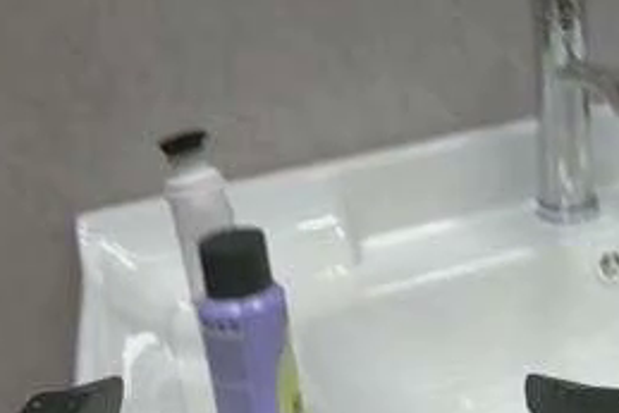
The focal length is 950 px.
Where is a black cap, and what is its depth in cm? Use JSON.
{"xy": [235, 254], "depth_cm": 45.3}
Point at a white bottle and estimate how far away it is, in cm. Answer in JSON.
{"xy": [197, 187], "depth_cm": 59.5}
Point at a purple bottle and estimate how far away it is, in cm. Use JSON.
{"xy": [244, 323], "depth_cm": 45.3}
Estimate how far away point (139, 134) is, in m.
0.77
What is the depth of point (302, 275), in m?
0.74
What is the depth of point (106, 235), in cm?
75.0
